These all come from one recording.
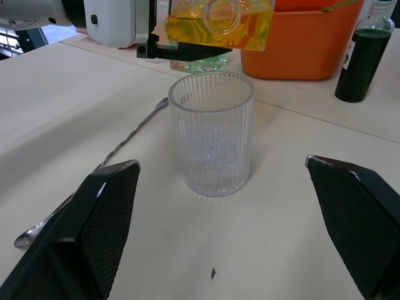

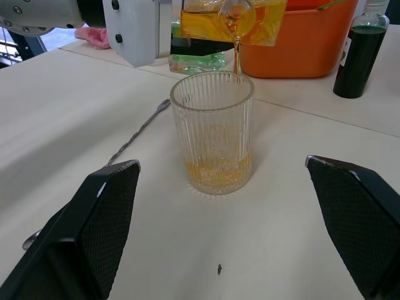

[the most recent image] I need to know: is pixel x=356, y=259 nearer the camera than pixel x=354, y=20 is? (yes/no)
Yes.
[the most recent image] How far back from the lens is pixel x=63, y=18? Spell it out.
One hundred eighty-three millimetres.
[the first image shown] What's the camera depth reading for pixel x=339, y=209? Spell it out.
Eighty millimetres.
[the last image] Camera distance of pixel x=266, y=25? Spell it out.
Two hundred eleven millimetres.
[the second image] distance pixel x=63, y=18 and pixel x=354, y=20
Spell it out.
Three hundred twelve millimetres.
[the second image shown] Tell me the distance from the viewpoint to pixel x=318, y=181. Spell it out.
Ninety-five millimetres.
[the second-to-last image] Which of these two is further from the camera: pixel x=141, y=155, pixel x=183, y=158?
Pixel x=141, y=155.
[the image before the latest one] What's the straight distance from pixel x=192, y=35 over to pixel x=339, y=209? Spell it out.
One hundred seventy-four millimetres.
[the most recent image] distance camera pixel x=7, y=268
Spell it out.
One hundred ninety-five millimetres.
